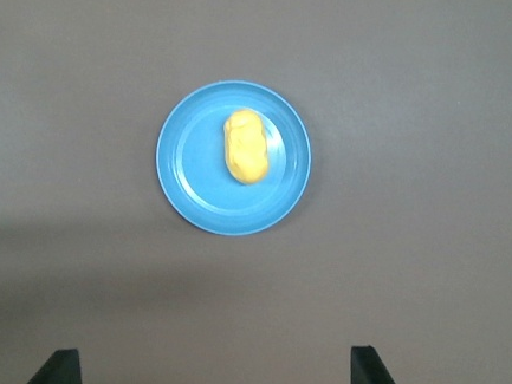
Per the end effector's camera, does it need to go up or down to point at the plate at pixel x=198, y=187?
up
In this wrist-cam shot, is the plate right of the fingers? True or false?
False.
Relative to the gripper's current aim, how far over and up or down is the potato in cm? Number only. Count right and up as positive.
[1, 6]
How far forward must the end effector still travel before its fingertips draw level with the plate in cm? Number only.
44
The potato: still ahead of the fingertips after they advance 30 centimeters in the direction they face? True or false?
True.
